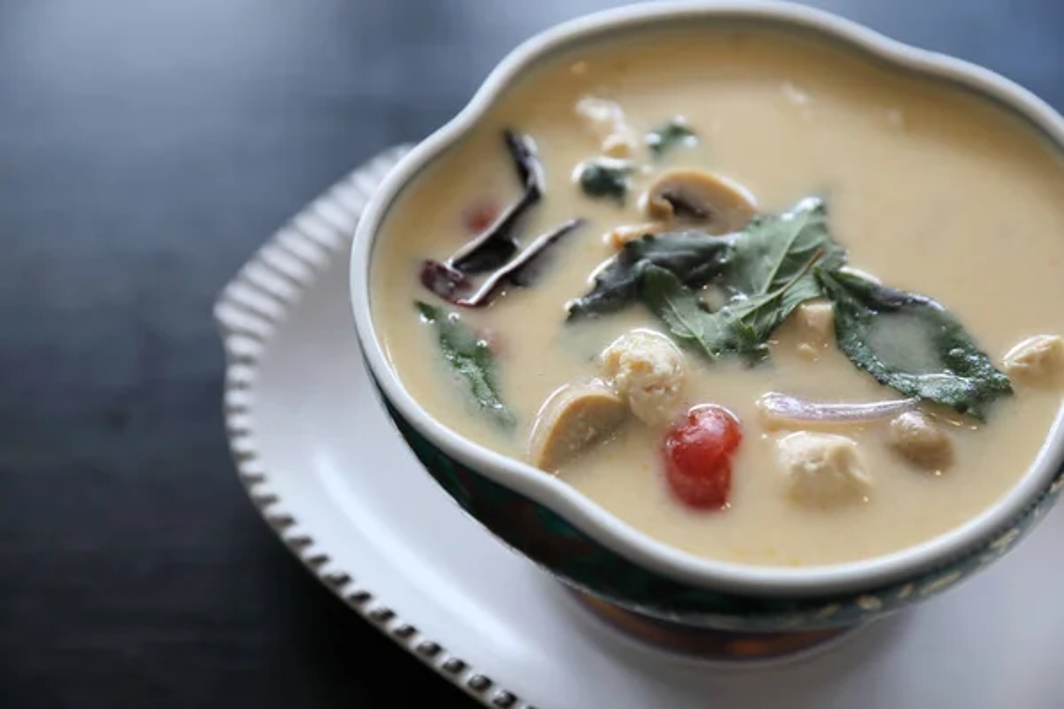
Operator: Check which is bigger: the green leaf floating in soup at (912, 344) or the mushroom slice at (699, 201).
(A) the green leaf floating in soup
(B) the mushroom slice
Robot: A
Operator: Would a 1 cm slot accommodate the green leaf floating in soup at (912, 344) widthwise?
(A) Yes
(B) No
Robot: B
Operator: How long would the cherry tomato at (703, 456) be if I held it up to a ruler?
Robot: 2.2 cm
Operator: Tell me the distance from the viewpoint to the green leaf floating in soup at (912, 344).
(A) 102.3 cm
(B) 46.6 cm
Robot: B
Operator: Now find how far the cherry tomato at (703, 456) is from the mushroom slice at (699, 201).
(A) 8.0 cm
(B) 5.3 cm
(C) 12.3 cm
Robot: A
